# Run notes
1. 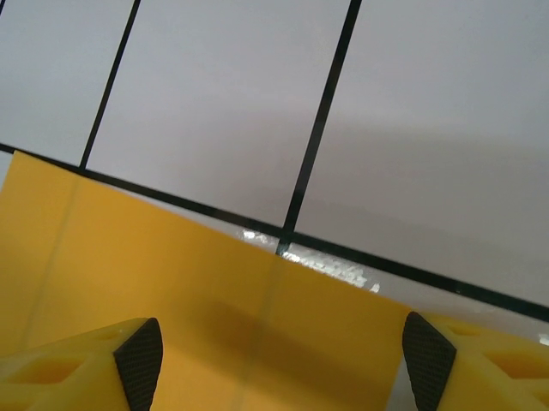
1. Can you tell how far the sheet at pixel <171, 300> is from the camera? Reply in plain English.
The z-distance from the camera to the sheet at pixel <171, 300> is 4.8in.
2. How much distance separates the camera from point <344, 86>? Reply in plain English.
Point <344, 86> appears at a camera distance of 4.4in.
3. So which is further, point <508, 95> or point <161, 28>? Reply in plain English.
From the camera's viewpoint, the farther of point <508, 95> and point <161, 28> is point <161, 28>.
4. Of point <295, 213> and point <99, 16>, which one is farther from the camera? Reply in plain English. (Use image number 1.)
Of point <99, 16> and point <295, 213>, the camera is farther from point <99, 16>.
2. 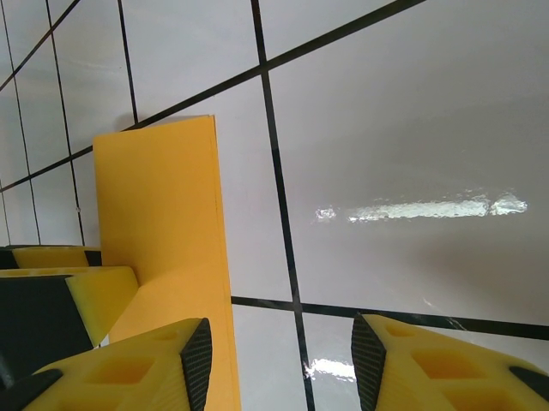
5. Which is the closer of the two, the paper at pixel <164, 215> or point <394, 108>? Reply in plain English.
Of point <394, 108> and the paper at pixel <164, 215>, the one nearer the lens is point <394, 108>.
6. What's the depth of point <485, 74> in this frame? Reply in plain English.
The estimated depth of point <485, 74> from the camera is 3.6in.
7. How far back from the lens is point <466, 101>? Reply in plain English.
In camera coordinates, point <466, 101> has a depth of 3.8in.
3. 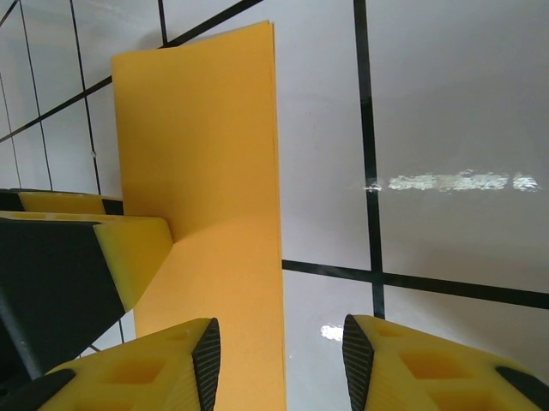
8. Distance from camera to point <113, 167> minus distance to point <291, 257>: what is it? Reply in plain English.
The depth offset of point <113, 167> relative to point <291, 257> is 3.3in.
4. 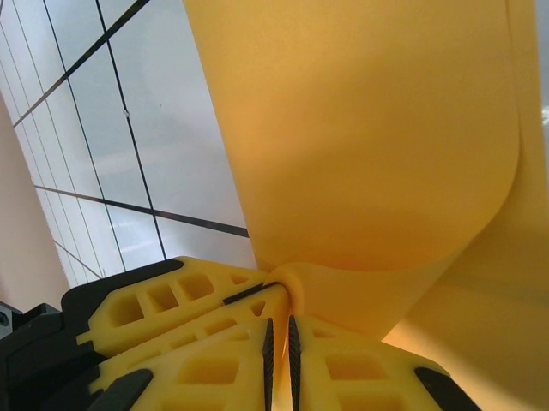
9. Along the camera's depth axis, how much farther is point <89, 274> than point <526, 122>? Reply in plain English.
From the camera, point <89, 274> is more distant than point <526, 122> by 14.7in.
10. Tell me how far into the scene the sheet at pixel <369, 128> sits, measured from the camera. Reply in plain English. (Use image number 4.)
The sheet at pixel <369, 128> is at a depth of 3.3in.
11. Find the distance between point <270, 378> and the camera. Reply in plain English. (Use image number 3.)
By my estimate, point <270, 378> is 5.8in from the camera.
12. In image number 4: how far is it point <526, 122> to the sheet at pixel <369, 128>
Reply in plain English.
The actual distance between point <526, 122> and the sheet at pixel <369, 128> is close to 1.3in.
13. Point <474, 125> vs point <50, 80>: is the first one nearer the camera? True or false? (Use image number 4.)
True
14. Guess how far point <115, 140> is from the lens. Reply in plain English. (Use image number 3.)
Point <115, 140> sits 8.2in from the camera.
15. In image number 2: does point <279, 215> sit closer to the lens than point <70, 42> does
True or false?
True
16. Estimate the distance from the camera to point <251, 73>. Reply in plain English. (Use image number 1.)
The camera is separated from point <251, 73> by 4.9in.
